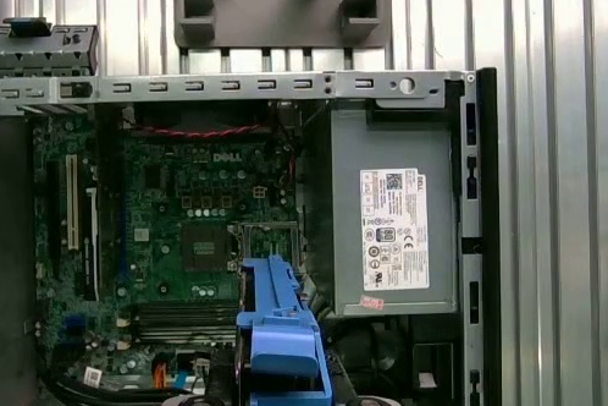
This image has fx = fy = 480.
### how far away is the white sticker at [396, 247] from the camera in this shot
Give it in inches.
12.2in

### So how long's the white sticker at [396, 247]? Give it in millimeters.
77mm

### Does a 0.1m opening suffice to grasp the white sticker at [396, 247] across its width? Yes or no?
yes

